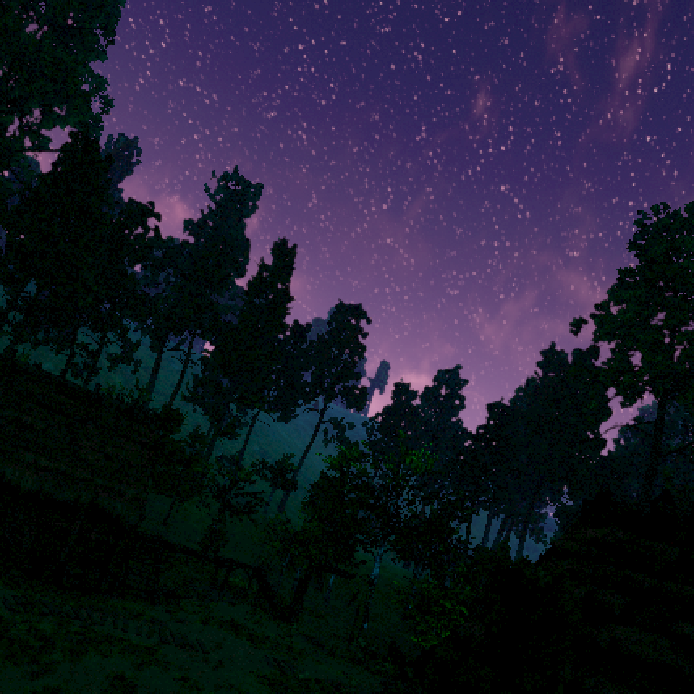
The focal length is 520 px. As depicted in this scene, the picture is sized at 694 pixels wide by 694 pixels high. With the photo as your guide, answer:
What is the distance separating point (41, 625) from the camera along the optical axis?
1364 centimetres

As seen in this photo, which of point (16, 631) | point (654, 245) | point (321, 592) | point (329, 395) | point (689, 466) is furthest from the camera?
point (689, 466)

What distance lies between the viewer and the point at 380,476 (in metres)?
74.5

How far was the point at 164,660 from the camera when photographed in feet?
47.4

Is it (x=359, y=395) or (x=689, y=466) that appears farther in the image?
(x=689, y=466)

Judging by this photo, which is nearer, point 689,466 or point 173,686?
point 173,686

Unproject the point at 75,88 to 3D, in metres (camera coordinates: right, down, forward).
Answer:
(-29.02, -27.28, 53.61)

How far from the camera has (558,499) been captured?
74.4m

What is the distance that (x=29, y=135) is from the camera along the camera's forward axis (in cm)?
6185

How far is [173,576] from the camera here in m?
26.3

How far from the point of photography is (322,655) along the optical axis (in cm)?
2267

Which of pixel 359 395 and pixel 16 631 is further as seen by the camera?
pixel 359 395

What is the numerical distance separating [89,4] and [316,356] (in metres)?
54.7

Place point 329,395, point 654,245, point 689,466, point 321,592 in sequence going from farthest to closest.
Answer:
point 689,466 > point 654,245 > point 329,395 > point 321,592

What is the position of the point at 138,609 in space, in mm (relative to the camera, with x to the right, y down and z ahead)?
(-8374, 10453, 19161)

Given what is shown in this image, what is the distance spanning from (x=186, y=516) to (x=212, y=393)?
18.8 meters

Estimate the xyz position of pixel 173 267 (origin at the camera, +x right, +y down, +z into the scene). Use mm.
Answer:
(-23183, -10348, 66827)

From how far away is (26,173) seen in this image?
201ft

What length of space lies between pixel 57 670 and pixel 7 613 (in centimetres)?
313

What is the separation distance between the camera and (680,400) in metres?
56.8

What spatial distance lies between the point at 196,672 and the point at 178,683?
1633 millimetres

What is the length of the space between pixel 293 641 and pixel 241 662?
7.15 meters

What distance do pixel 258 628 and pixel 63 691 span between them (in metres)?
13.1
